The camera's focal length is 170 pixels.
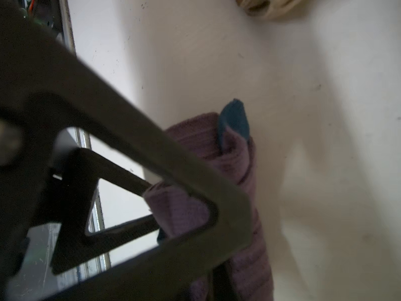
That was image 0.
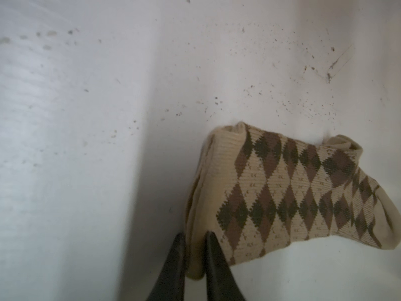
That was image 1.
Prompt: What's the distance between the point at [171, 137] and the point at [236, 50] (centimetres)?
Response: 7.6 cm.

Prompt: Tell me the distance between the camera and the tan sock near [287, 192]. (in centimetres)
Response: 13.7 cm.

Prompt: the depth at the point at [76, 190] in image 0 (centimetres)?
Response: 10.5 cm.

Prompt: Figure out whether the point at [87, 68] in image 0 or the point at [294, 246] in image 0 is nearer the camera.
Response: The point at [87, 68] in image 0.

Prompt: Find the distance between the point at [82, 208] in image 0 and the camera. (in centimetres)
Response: 10.4 cm.

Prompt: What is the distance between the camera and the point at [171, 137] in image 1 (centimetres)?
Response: 9.6 cm.

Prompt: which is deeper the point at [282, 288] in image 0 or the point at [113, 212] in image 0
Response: The point at [113, 212] in image 0.

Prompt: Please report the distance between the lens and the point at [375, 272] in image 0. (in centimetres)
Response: 8.0 cm.

